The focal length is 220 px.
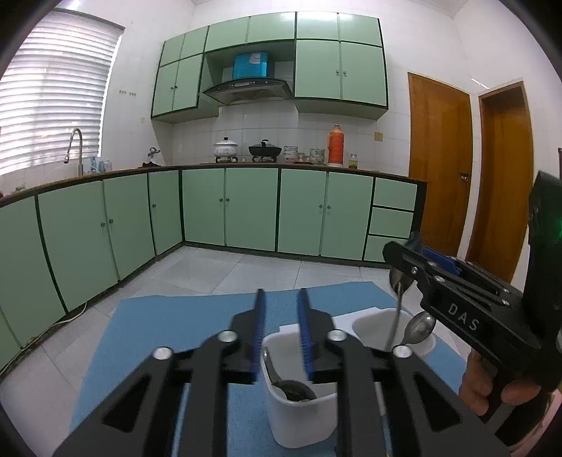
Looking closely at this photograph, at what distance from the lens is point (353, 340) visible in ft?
0.233

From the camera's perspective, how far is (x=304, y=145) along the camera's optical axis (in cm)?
196.4

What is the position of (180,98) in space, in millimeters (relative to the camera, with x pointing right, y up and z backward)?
(-993, 1380, -1604)

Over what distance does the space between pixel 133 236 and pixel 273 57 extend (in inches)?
82.15

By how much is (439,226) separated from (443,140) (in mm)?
951

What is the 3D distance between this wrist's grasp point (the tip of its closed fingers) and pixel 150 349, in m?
0.256

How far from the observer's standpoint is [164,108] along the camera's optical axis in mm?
1659

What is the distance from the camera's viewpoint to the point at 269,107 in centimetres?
189.8

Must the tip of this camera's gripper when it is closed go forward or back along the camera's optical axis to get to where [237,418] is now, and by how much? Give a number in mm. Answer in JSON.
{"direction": "forward", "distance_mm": 40}

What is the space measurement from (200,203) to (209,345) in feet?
6.226

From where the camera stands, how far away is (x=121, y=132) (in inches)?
55.00

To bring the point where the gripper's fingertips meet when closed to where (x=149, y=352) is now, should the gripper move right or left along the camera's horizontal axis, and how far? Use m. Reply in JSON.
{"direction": "left", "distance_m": 0.191}

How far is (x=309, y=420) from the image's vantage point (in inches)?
4.29

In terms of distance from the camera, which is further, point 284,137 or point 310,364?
point 284,137

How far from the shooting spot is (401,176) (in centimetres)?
140.9

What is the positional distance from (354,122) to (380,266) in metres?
1.382

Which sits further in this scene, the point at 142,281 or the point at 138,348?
the point at 142,281

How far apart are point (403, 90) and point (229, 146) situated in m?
1.879

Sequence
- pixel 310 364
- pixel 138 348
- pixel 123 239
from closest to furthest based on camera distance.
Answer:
pixel 310 364
pixel 138 348
pixel 123 239

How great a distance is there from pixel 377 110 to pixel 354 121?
1.184ft

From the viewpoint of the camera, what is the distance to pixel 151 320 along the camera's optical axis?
303mm

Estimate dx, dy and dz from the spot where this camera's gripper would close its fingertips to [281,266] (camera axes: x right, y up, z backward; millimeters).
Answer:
(-2, -177, -1535)

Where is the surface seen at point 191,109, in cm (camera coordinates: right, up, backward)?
(-86.0, 124.5, -165.9)

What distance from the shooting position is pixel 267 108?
190.8 cm

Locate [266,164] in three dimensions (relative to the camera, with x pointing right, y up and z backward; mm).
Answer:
(-118, 579, -1587)

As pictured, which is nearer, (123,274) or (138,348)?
(138,348)

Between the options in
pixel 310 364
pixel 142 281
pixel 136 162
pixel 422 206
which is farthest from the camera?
pixel 136 162
